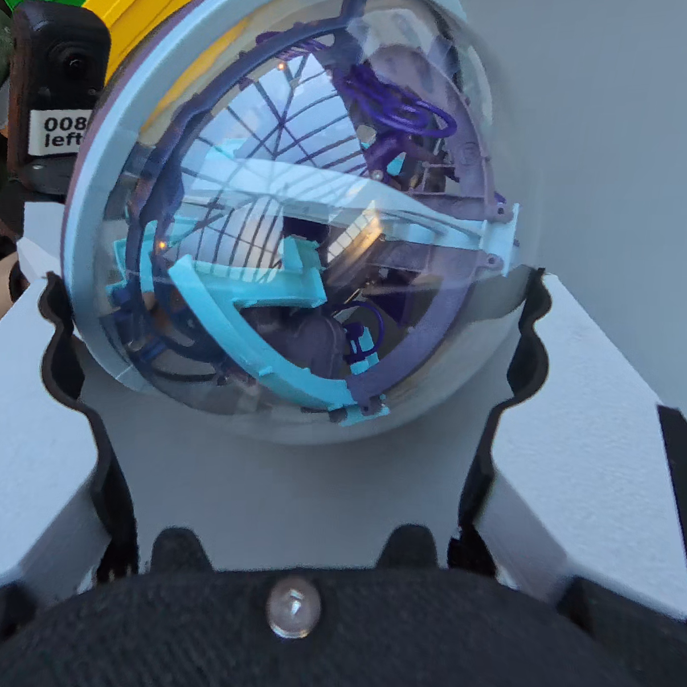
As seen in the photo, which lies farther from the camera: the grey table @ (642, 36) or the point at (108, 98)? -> the grey table @ (642, 36)
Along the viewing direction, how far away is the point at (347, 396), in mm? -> about 135mm
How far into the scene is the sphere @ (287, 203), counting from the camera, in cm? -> about 11.3cm
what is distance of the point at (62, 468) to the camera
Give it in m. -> about 0.068m
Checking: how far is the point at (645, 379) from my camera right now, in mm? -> about 178mm
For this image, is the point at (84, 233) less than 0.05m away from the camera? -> no
